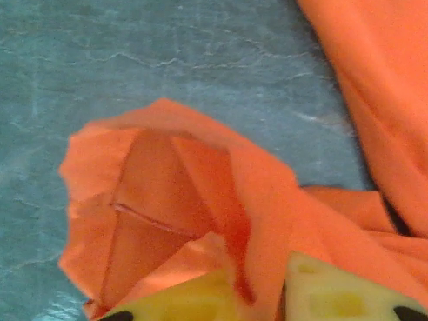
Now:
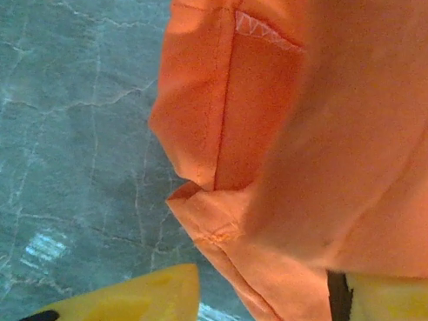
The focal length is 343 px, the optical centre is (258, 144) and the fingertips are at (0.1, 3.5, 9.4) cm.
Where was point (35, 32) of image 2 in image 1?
[1, 219]
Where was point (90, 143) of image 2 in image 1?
[36, 288]
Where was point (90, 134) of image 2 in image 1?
[37, 282]
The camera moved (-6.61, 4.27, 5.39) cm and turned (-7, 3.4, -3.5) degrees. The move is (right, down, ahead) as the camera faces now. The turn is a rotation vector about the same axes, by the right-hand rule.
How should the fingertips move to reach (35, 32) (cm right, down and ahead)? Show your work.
In image 1: (1, 219)
Lens distortion: small
With the camera's turn undone = (1, 219) rotated by (7, -3.4, 3.5) degrees = (-31, 162)
Disparity in y = 162 − 32 = 130 px
Pixels from centre = 162 − 144 = 18 px
Depth = (focal length × move down − pixels from centre × move ahead) / disparity = (343 × 4.27 − 18 × 5.39) / 130 = (1464.61 − 97.02) / 130 = 1367.59 / 130 = 10.5 cm
Right of the camera = (x − centre x) × depth / focal length = (35 − 258) × 10.5 / 343 = -6.8 cm
Down from the camera = (y − centre y) × depth / focal length = (32 − 144) × 10.5 / 343 = -3.4 cm
From the fingertips = (right, down, depth) − fingertips = (-6.8, -3.4, 10.5) − (0.1, 3.5, 9.4) = (-6.9, -6.9, 1.1) cm
Between the fingers? no
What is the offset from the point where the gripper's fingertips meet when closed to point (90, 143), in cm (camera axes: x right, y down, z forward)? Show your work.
In image 1: (36, 288)
Lens distortion: small
With the camera's turn undone = (36, 288) rotated by (7, -3.4, 3.5) degrees = (9, 232)
Disparity in y = 232 − 143 = 89 px
Pixels from centre = 232 − 144 = 88 px
Depth = (focal length × move down − pixels from centre × move ahead) / disparity = (343 × 4.27 − 88 × 5.39) / 89 = (1464.61 − 474.32) / 89 = 990.29 / 89 = 11.1 cm
Right of the camera = (x − centre x) × depth / focal length = (90 − 258) × 11.1 / 343 = -5.4 cm
Down from the camera = (y − centre y) × depth / focal length = (143 − 144) × 11.1 / 343 = 0.0 cm
From the fingertips = (right, down, depth) − fingertips = (-5.4, 0.0, 11.1) − (0.1, 3.5, 9.4) = (-5.5, -3.5, 1.7) cm
Between the fingers? no
